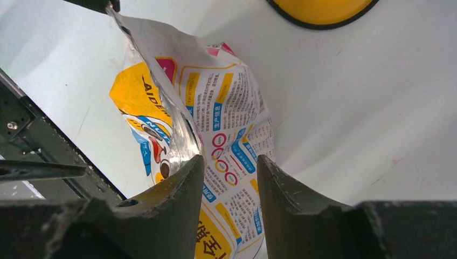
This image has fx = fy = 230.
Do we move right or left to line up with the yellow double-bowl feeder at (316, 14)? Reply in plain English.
The yellow double-bowl feeder at (316, 14) lies to the gripper's right.

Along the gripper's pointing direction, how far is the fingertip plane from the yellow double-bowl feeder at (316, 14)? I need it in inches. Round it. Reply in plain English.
Moving straight along its axis, the tool tip reaches the level of the yellow double-bowl feeder at (316, 14) after 11in.

